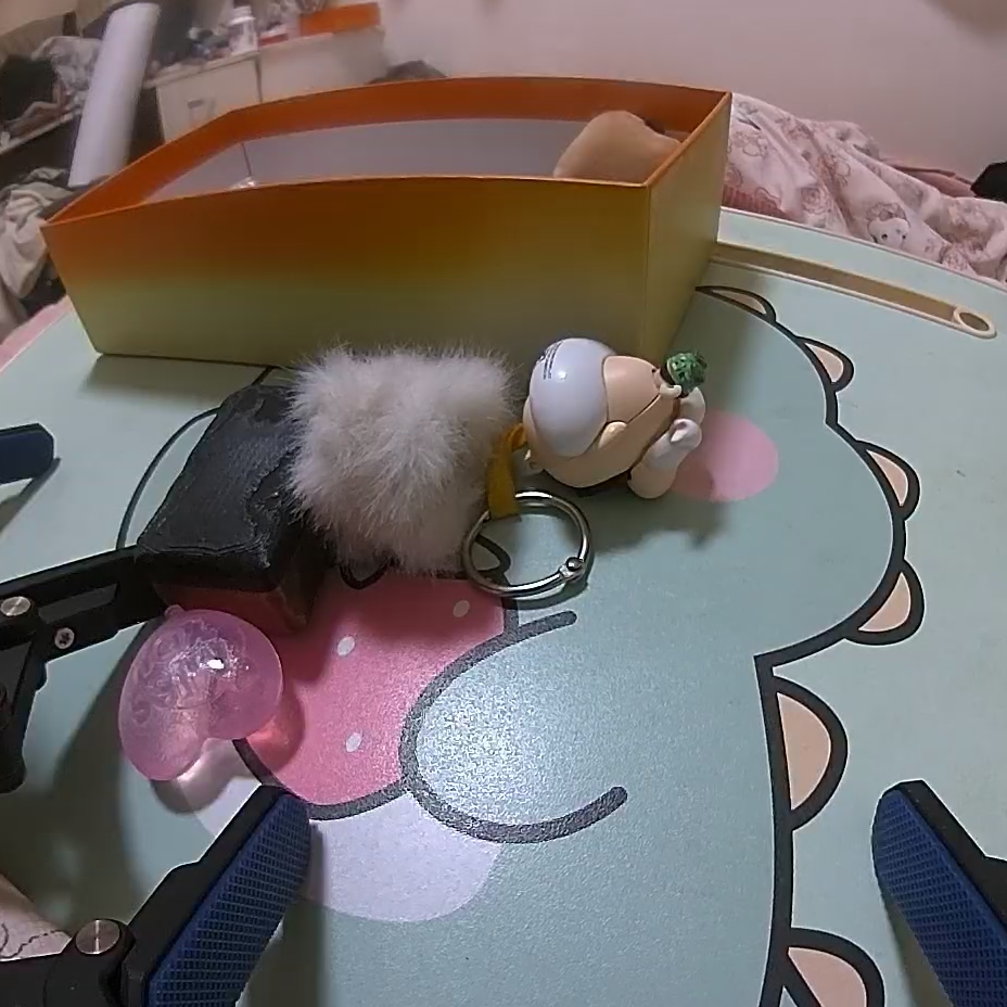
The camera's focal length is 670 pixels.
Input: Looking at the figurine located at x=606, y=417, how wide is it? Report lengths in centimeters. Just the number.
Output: 3.9
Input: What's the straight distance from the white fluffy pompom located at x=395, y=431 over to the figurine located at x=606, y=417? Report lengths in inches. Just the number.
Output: 1.7
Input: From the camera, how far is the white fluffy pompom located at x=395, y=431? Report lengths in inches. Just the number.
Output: 4.6
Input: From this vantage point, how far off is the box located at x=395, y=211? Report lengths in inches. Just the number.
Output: 5.6
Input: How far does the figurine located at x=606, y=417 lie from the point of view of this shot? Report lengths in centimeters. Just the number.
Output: 13.5
